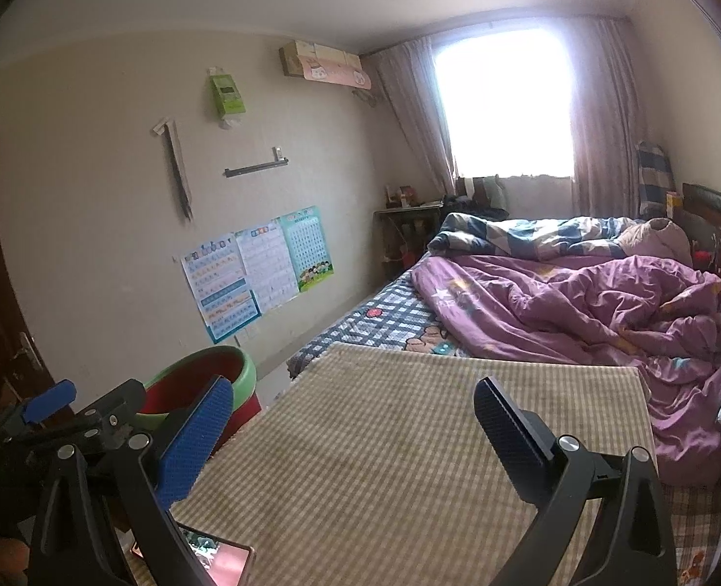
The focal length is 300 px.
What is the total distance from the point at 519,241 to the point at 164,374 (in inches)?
64.21

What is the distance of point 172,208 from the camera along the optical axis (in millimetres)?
1362

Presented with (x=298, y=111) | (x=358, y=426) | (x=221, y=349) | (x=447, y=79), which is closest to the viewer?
(x=358, y=426)

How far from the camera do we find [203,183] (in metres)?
1.498

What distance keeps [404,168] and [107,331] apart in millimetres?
2911

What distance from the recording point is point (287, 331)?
209.6cm

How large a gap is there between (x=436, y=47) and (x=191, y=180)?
8.235 ft

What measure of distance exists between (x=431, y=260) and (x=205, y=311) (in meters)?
1.347

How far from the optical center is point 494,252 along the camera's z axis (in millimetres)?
1564

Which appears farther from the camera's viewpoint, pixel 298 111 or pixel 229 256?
pixel 298 111

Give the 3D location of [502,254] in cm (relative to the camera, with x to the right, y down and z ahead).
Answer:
(78.4, -21.3, 152.2)

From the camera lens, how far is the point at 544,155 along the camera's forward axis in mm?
2109

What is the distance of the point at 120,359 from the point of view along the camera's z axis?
114.9 centimetres

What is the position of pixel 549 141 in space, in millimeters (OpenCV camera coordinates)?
(1672, -1343, 2014)

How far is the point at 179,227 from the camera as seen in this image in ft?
4.628

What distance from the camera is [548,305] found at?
34.63 inches

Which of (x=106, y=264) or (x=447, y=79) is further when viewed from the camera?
(x=447, y=79)

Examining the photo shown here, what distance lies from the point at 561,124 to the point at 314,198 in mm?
2265

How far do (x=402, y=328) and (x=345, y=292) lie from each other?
1418mm

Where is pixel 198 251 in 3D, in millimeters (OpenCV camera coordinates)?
(-920, -238, 1525)

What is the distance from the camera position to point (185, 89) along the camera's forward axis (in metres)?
1.269

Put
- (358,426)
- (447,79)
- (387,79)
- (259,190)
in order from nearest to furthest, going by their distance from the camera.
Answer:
(358,426)
(259,190)
(447,79)
(387,79)

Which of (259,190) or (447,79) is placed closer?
(259,190)
